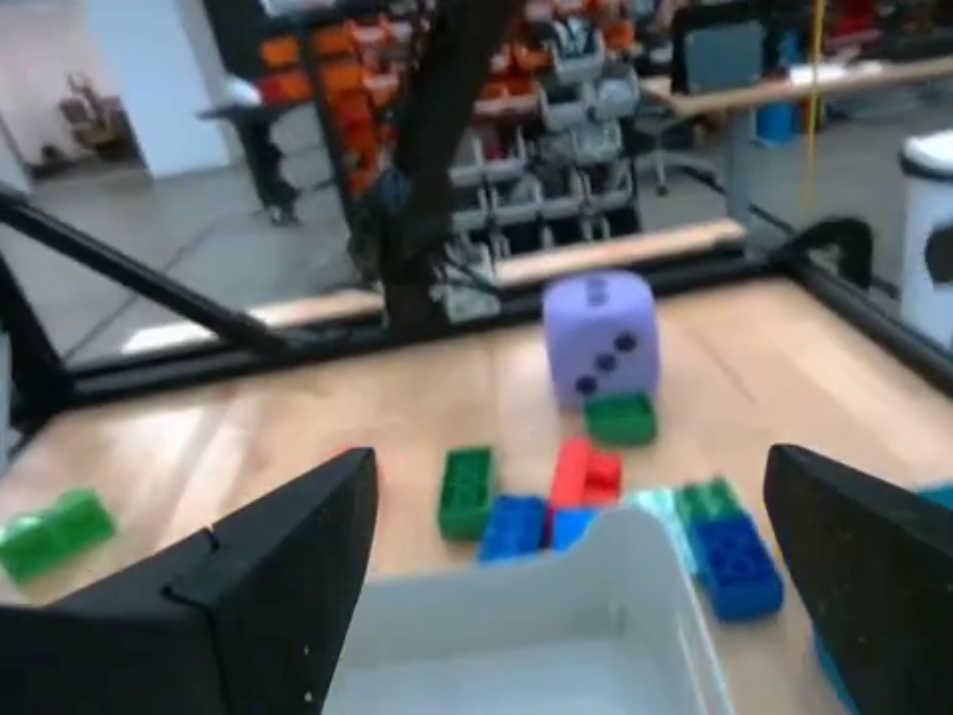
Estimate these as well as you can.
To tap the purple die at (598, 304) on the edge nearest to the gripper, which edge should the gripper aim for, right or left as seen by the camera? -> Left
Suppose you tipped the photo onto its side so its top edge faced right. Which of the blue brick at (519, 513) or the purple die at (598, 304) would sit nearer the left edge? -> The blue brick
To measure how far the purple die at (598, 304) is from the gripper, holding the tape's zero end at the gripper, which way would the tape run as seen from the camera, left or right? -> Right
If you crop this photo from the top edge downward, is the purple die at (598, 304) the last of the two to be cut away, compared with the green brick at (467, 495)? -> No
